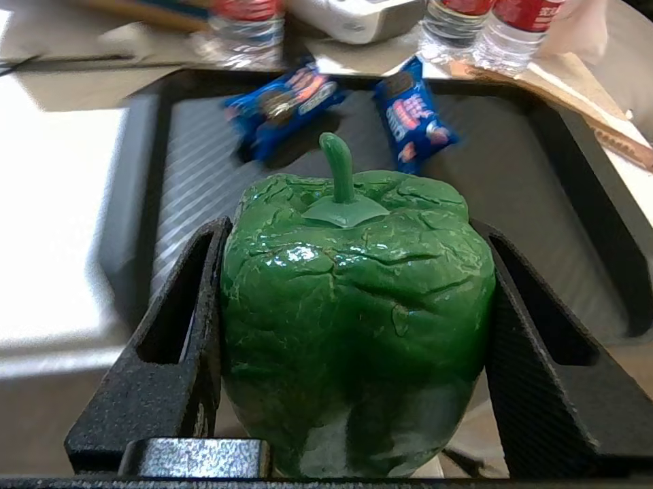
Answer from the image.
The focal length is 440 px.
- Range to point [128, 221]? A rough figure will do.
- 0.31m.
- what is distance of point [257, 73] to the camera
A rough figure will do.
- 0.43m.
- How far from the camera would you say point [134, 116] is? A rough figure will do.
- 0.37m.
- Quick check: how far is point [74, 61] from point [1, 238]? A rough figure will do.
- 0.23m.
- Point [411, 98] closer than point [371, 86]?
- Yes.
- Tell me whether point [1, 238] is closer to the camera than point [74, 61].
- Yes.
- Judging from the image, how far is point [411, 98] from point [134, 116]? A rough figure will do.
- 0.25m.
